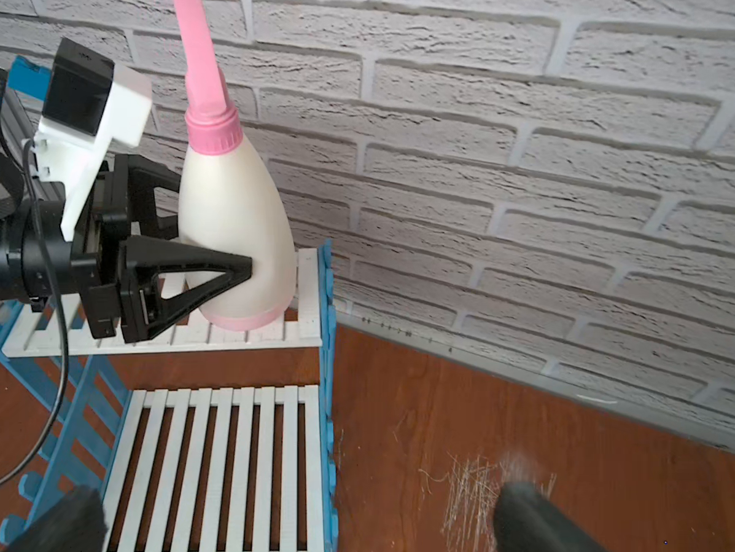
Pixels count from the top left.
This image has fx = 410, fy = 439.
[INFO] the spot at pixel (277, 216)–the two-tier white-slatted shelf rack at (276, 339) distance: 11 centimeters
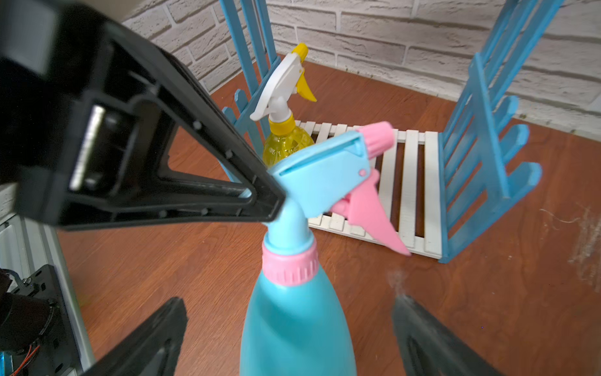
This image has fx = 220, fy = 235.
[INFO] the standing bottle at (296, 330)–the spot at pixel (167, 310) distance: 7 centimeters
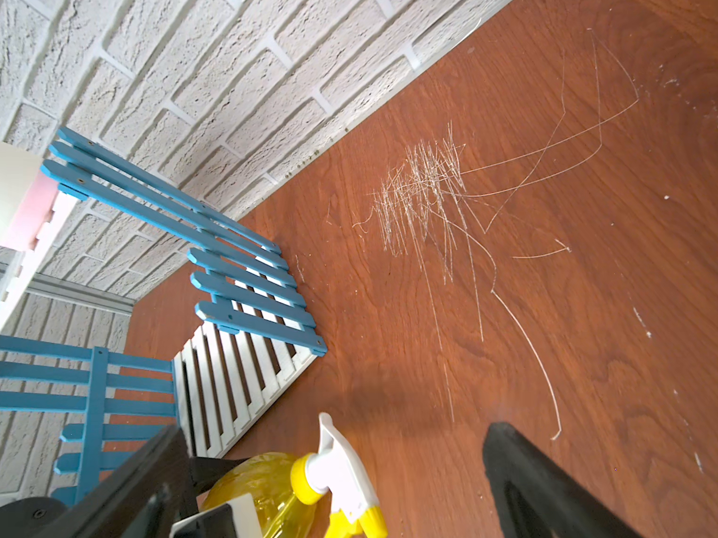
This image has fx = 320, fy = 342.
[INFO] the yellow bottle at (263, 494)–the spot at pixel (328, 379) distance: 13 centimeters
